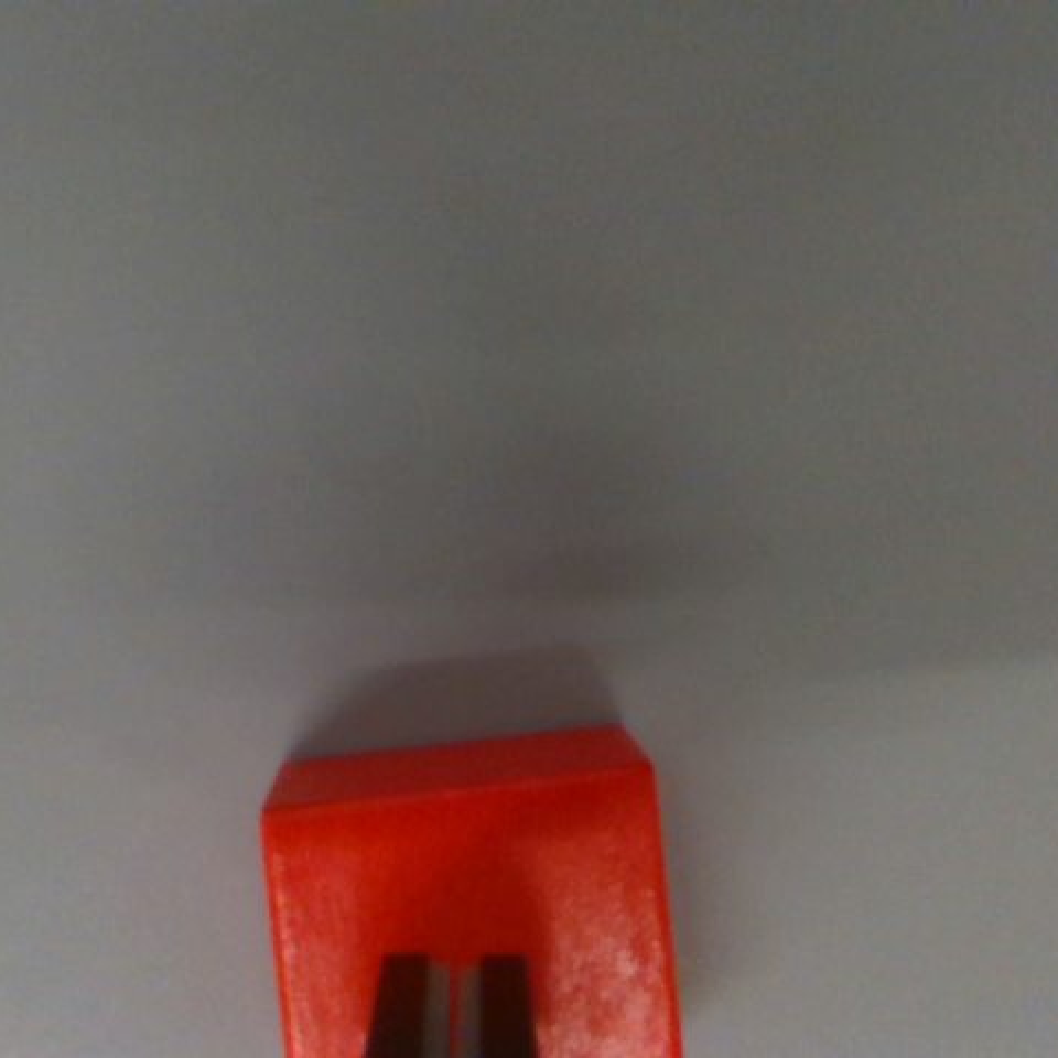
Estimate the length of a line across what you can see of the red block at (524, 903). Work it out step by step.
True size ≈ 4.4 cm
Edges: (273, 929), (664, 889)
Size in pixels = √((664 - 273)² + (929 - 889)²) = 393 px
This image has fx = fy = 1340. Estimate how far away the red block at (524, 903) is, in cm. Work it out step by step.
Distance = focal length × true size / size in pixels = 1340 × 4.4 / 393 = 15.0 cm
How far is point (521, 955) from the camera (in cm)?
15.1
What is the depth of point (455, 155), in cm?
16.4
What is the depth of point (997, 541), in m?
0.170
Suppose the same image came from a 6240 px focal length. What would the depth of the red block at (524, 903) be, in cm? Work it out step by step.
Distance = focal length × true size / size in pixels = 6240 × 4.4 / 393 = 69.9 cm
